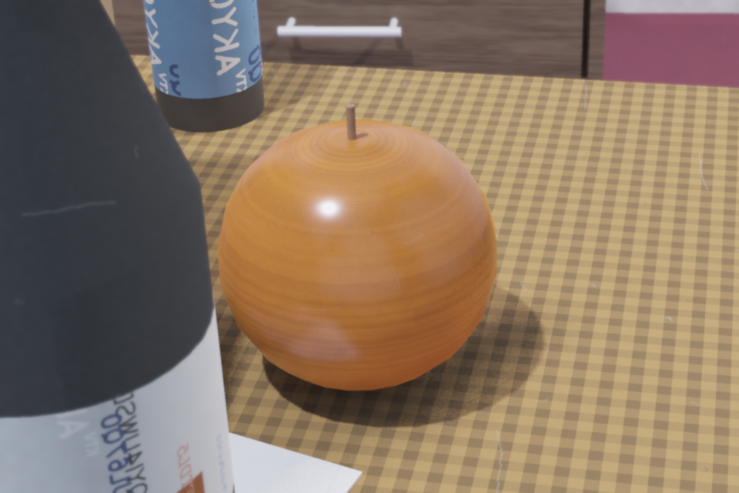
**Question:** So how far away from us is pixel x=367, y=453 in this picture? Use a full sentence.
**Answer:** Pixel x=367, y=453 sits 16.7 inches from the camera.

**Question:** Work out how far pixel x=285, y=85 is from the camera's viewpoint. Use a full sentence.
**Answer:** Pixel x=285, y=85 appears at a camera distance of 25.1 inches.

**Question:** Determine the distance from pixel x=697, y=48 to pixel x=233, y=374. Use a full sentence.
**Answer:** Pixel x=697, y=48 and pixel x=233, y=374 are 87.8 inches apart.

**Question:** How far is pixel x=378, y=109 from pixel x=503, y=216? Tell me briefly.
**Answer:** Straight-line distance, pixel x=378, y=109 to pixel x=503, y=216: 4.0 inches.

